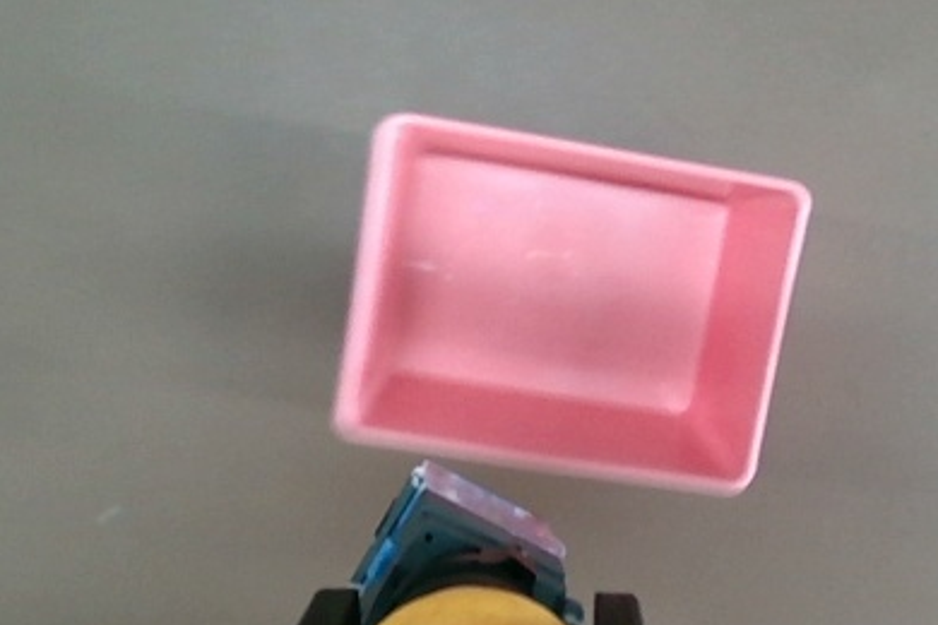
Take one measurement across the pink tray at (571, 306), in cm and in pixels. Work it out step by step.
Actual span ≈ 14.3 cm
Edge pixels: (357, 272), (779, 347)
Span in pixels = √((779 - 357)² + (347 - 272)²) = 429 px
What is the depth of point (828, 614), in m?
0.406
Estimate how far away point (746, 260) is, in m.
0.349
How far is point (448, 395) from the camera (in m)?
0.370
